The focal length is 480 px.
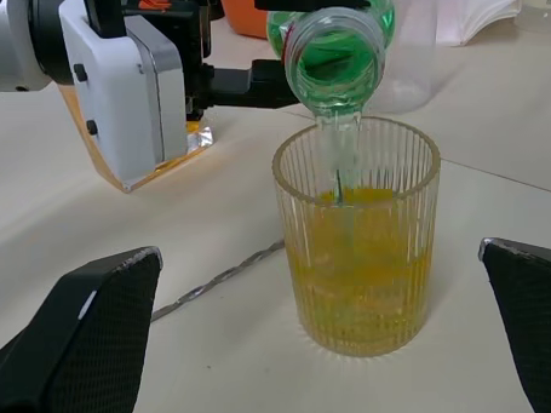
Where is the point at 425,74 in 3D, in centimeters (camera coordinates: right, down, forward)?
(12.9, -11.3, 41.2)

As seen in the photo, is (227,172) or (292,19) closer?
(292,19)

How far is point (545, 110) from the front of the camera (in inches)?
15.32

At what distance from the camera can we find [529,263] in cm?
8.3

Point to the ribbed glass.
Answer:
[355,245]

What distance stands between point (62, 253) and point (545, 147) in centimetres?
35.3

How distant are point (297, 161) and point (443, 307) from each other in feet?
0.369

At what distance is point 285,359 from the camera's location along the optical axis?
0.238 metres

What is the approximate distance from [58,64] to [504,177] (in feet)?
0.925

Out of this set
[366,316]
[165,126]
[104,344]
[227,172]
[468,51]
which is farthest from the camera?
[468,51]

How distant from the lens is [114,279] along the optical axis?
2.98 inches

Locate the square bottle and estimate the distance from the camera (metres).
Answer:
[199, 141], 0.405 metres

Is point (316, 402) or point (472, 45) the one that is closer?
point (316, 402)

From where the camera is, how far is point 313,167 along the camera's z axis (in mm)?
228

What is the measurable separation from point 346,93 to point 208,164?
21.2 centimetres

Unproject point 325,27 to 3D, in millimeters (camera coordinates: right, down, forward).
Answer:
(20, -71, 190)

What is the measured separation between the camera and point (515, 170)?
33.2 cm

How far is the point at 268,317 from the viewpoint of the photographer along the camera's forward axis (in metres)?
0.259

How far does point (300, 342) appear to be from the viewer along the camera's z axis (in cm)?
24.5
